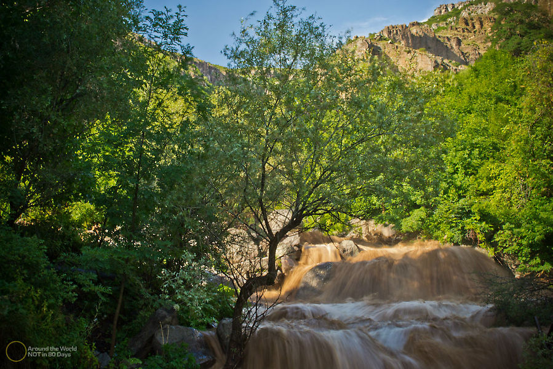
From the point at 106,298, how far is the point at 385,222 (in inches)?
686

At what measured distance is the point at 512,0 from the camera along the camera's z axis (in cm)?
6812

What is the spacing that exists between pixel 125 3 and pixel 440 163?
7456 millimetres

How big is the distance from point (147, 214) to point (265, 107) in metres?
3.05

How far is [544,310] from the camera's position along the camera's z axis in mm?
7426

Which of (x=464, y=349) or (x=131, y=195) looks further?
(x=464, y=349)

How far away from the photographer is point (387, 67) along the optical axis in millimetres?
7789

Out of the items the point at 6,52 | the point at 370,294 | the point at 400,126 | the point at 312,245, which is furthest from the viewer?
the point at 312,245

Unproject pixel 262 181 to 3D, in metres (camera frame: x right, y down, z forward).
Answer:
(-0.27, -0.07, 7.20)

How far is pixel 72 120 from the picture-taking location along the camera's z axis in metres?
5.98

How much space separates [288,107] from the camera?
273 inches

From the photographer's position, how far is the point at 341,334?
340 inches

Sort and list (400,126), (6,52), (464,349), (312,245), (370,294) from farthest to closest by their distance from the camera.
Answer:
1. (312,245)
2. (370,294)
3. (464,349)
4. (400,126)
5. (6,52)

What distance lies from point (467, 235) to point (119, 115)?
620 inches

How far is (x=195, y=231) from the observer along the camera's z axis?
7113 mm

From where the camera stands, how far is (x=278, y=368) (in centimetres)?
750

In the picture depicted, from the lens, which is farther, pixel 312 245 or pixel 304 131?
pixel 312 245

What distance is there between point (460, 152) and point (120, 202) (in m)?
15.8

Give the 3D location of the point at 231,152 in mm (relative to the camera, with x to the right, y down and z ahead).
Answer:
(-777, -548, 6172)

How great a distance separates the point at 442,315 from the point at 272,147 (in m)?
7.79

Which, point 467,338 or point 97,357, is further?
point 467,338

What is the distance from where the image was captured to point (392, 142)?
23.5ft

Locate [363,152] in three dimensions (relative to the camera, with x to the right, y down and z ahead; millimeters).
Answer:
(1692, -618, 6957)
